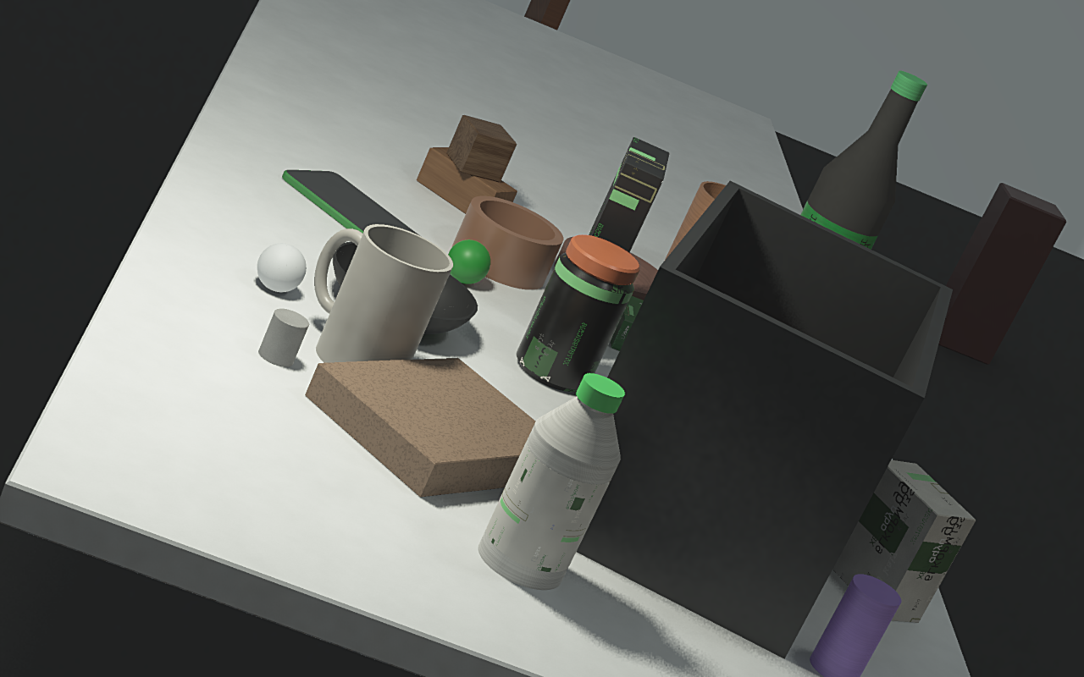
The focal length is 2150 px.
- Estimate the camera's range to pixel [698, 205].
- roughly 2.12 meters
- Let me know whether the phone seen at [340, 200] is farther from the camera than 3 meters.
- no
- Depth reading at pixel [461, 277]?
- roughly 1.92 meters
- Let me check the distance from the ball seen at [281, 267] to the bottle seen at [555, 488].
- roughly 0.39 meters
- Give an estimate of the distance between the phone seen at [340, 200] and pixel [442, 455].
- roughly 0.51 meters
- Of the bottle seen at [555, 488] and pixel [507, 298], which has the smaller depth?
- the bottle seen at [555, 488]
- What's the depth to pixel [898, 470]?
- roughly 1.67 meters
- In this photo, does the ball seen at [281, 267] lie less than 1 meter from the point the shot was taken from?
- no
